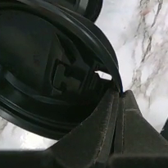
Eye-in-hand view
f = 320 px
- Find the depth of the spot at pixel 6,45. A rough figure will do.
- Its depth is about 17 cm.
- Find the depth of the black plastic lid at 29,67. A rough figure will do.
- Its depth is about 17 cm.
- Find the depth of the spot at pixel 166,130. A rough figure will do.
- Its depth is about 39 cm.
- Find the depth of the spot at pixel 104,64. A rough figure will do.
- Its depth is about 14 cm.
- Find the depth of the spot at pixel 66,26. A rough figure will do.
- Its depth is about 14 cm.
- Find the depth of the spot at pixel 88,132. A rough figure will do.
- Its depth is about 10 cm.
